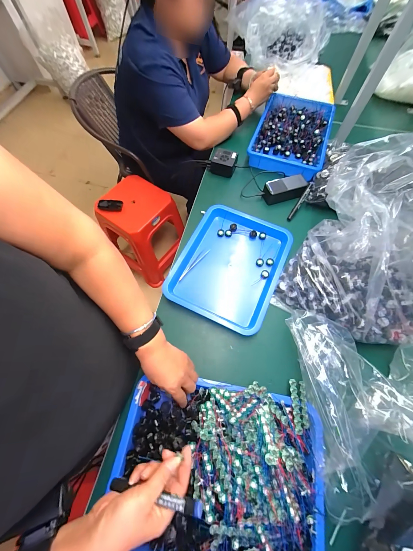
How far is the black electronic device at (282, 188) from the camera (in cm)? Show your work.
Opposite edges: (262, 195), (308, 183)
Physical size ~ 15.0 cm
Apparent size = sqrt((308 - 262)**2 + (195 - 183)**2) = 48 px
Focal length ~ 220 px
Distance = focal length * physical size / apparent size = 220 * 15.0 / 48 = 68.8 cm
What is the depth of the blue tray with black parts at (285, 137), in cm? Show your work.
Opposite edges: (302, 98), (284, 174)
Physical size ~ 28.8 cm
Apparent size = sqrt((302 - 284)**2 + (174 - 98)**2) = 78 px
Distance = focal length * physical size / apparent size = 220 * 28.8 / 78 = 81.2 cm
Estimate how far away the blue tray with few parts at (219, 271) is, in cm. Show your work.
Opposite edges: (254, 216), (206, 318)
Physical size ~ 30.7 cm
Apparent size = sqrt((254 - 206)**2 + (318 - 216)**2) = 113 px
Distance = focal length * physical size / apparent size = 220 * 30.7 / 113 = 59.8 cm
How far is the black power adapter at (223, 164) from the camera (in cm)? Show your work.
Opposite edges: (227, 149), (219, 176)
Physical size ~ 9.4 cm
Apparent size = sqrt((227 - 219)**2 + (176 - 149)**2) = 28 px
Distance = focal length * physical size / apparent size = 220 * 9.4 / 28 = 73.9 cm
